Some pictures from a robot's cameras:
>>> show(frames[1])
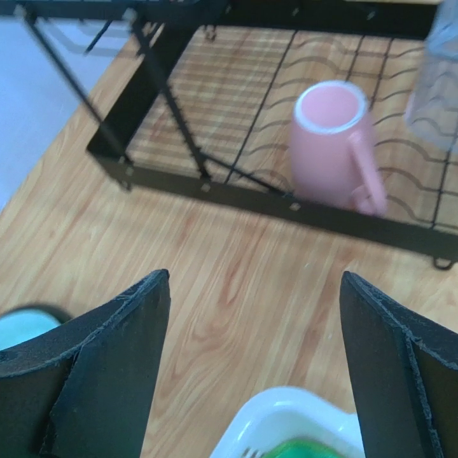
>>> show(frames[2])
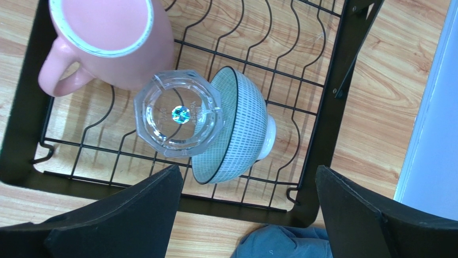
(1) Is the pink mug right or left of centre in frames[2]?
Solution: left
